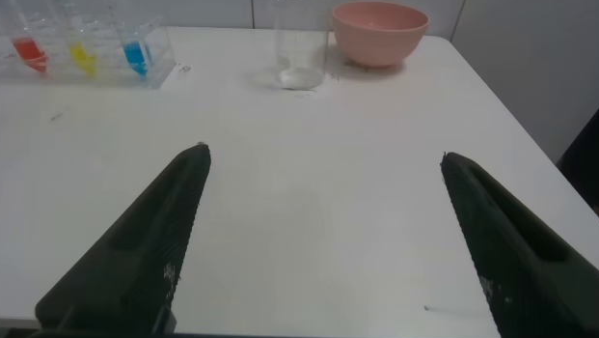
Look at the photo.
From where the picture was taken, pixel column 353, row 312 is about 8.6 inches away.
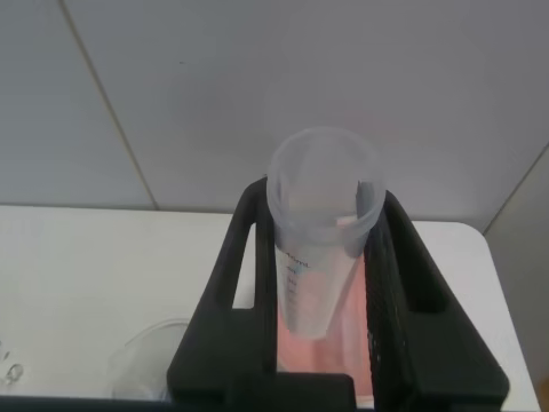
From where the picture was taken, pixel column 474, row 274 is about 15.2 inches away.
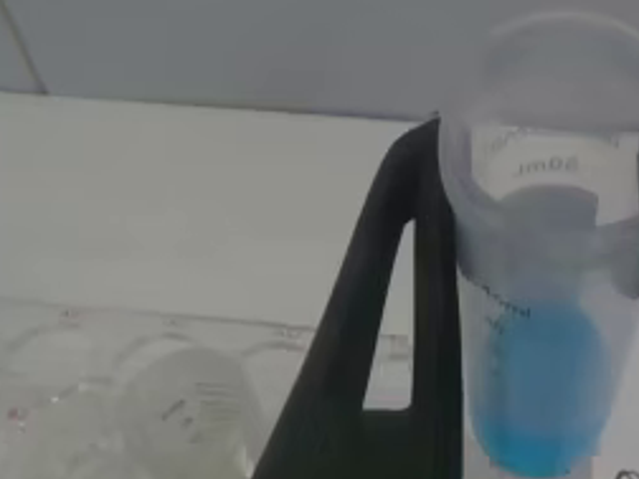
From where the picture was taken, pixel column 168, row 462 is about 13.0 inches away.
